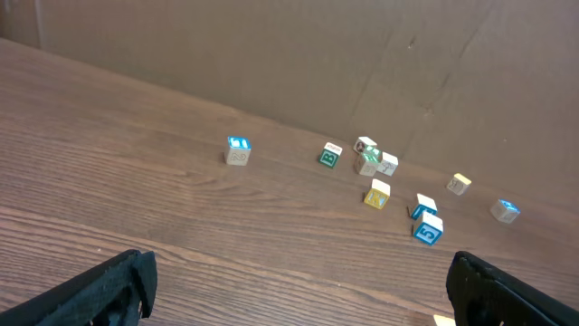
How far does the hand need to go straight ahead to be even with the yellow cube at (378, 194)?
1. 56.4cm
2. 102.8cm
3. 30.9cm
3. 30.9cm
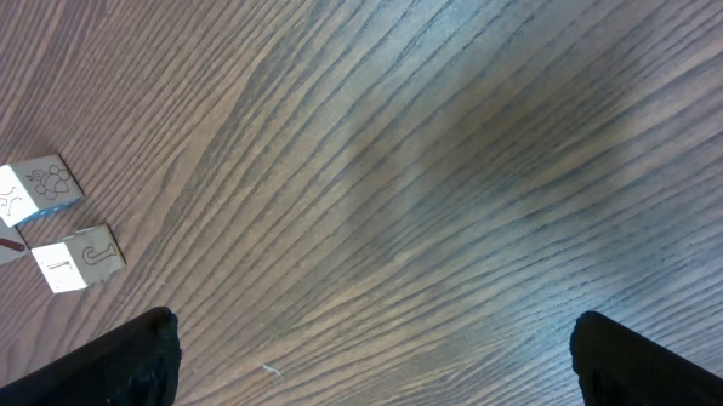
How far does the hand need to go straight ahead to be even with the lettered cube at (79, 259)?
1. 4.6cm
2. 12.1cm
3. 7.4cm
2. 12.1cm
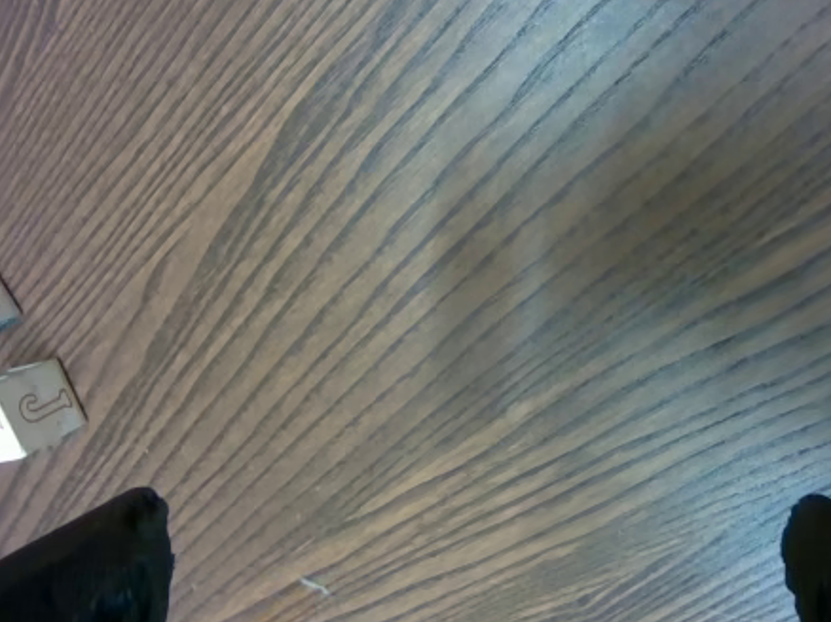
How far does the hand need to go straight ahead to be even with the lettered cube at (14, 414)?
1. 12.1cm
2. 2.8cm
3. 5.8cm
1. 12.1cm
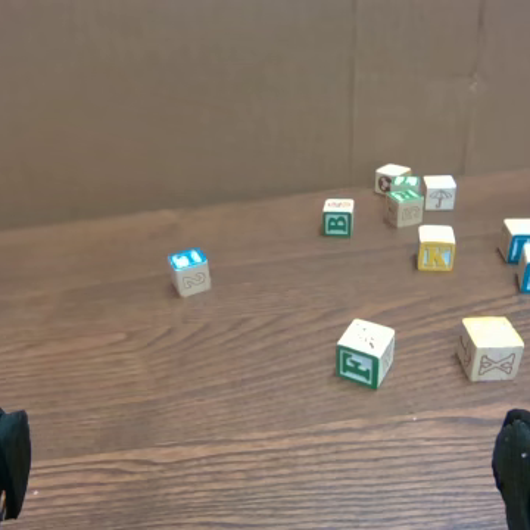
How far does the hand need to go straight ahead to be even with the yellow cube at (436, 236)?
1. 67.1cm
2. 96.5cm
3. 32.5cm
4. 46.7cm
3. 32.5cm
